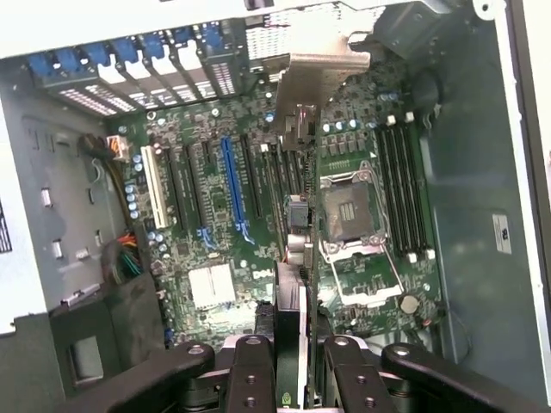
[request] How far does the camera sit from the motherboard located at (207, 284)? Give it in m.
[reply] 0.36 m
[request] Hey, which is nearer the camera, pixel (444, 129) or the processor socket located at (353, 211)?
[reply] pixel (444, 129)
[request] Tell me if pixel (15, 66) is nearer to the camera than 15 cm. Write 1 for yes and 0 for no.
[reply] 0
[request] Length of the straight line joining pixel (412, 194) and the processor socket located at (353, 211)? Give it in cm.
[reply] 7 cm
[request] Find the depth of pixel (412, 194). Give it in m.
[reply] 0.37 m
